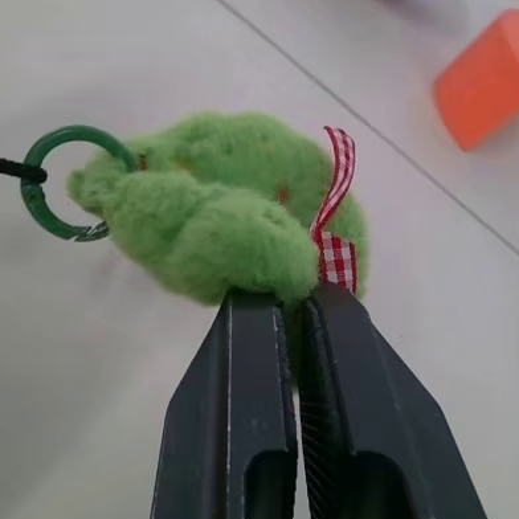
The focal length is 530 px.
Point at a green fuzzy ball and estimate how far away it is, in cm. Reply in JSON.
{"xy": [216, 213], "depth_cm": 8.9}
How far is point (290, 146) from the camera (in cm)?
11.4
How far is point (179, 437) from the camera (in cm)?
6.2
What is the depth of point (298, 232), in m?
0.088
